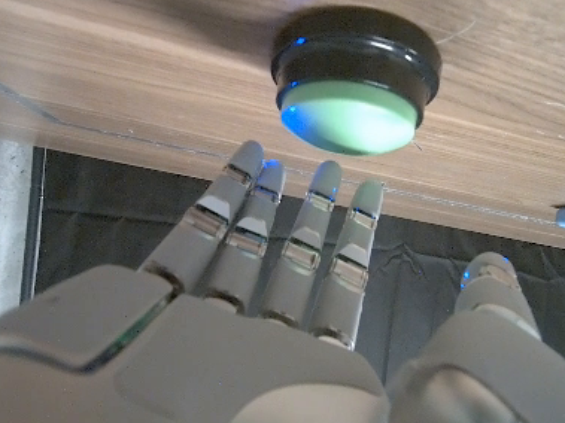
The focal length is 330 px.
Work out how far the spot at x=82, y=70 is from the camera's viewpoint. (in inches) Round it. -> It's about 10 in away.
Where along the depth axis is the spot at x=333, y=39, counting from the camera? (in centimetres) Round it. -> Its depth is about 14 cm.
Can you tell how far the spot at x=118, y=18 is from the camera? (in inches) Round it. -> Around 7 in.
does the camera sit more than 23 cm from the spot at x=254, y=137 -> yep
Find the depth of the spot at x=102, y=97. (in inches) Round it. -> It's about 12 in away.
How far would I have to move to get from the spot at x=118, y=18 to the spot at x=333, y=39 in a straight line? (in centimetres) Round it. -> Around 11 cm, point to point.
